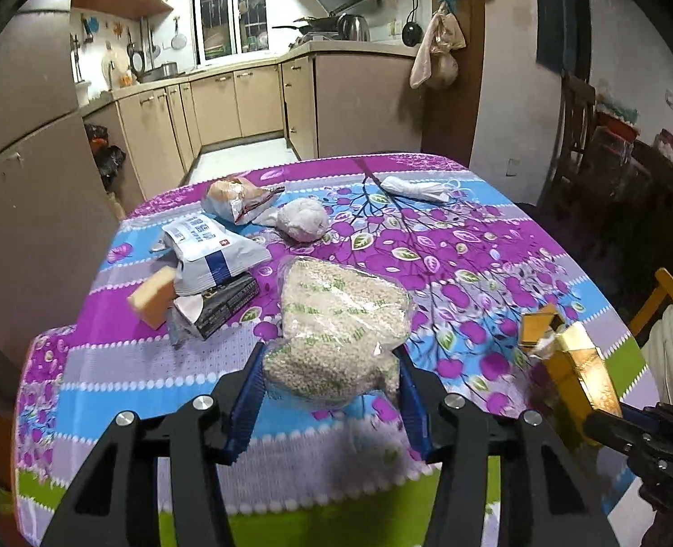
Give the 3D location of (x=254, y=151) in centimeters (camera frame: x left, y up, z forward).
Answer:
(68.2, 102.7, 209.4)

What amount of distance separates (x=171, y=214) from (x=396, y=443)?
37.8cm

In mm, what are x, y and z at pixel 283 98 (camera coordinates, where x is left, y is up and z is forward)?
(423, 1427, 1902)

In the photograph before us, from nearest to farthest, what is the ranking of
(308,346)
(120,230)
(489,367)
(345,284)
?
1. (308,346)
2. (345,284)
3. (489,367)
4. (120,230)

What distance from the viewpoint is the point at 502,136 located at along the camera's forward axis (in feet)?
3.101

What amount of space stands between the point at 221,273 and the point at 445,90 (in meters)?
1.165

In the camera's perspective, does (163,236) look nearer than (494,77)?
Yes

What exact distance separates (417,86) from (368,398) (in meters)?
1.118

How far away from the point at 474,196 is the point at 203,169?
6.850ft

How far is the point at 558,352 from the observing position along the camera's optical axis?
12.5 centimetres

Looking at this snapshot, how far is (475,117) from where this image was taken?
0.859 meters

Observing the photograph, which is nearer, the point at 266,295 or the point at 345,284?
the point at 345,284

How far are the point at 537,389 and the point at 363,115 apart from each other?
117.6 centimetres

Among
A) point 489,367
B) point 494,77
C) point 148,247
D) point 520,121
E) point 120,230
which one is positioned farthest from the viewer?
point 520,121

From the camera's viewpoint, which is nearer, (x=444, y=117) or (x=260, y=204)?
(x=260, y=204)

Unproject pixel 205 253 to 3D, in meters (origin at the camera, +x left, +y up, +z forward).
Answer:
(0.102, 0.016, 0.199)

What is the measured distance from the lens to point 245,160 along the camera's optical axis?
1943mm

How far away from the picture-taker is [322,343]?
0.315 feet

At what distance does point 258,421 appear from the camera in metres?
0.148

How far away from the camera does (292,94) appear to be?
139.5cm

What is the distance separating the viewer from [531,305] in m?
0.209

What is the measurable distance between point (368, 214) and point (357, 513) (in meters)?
0.285

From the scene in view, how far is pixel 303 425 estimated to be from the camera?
147mm
